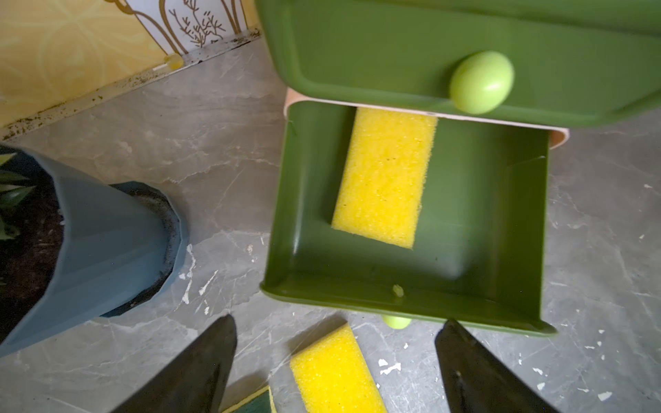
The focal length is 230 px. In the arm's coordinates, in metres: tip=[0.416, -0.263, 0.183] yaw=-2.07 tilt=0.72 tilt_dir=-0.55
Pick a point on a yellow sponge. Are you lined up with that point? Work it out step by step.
Yellow sponge: at (377, 207)
Spot straight below the gripper: (328, 305)
Error right in the image ≈ 0.041 m
Error up in the image ≈ 0.067 m
Image right, in the arm's axes = (cos(yaw), sin(yaw)) = (cos(-2.07), sin(-2.07)) = (-0.479, -0.878)
Image up, in the arm's axes = (-sin(yaw), cos(yaw)) = (0.878, -0.479)
Move = error right * image right + error up * image up = 0.041 * (-0.479, -0.878) + 0.067 * (0.878, -0.479) = (0.039, -0.068) m
New position = tip + move = (0.416, -0.263) + (0.039, -0.068) = (0.455, -0.331) m
Distance to move = sqrt(0.039^2 + (-0.068)^2) = 0.078 m
Lined up (within 0.02 m)? 0.078 >= 0.02, so no
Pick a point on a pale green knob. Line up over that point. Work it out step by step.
Pale green knob: at (483, 78)
Spot straight below the gripper: (328, 305)
Error right in the image ≈ 0.063 m
Error up in the image ≈ 0.095 m
Image right, in the arm's axes = (cos(yaw), sin(yaw)) = (cos(-2.07), sin(-2.07)) = (-0.479, -0.878)
Image up, in the arm's axes = (-sin(yaw), cos(yaw)) = (0.878, -0.479)
Move = error right * image right + error up * image up = 0.063 * (-0.479, -0.878) + 0.095 * (0.878, -0.479) = (0.053, -0.101) m
New position = tip + move = (0.416, -0.263) + (0.053, -0.101) = (0.469, -0.364) m
Distance to move = sqrt(0.053^2 + (-0.101)^2) = 0.114 m
Lined up before the move (within 0.02 m)? 0.114 >= 0.02, so no
